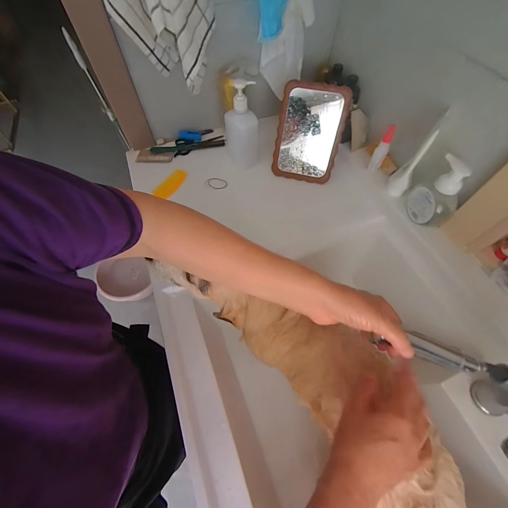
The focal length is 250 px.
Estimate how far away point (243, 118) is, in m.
0.584
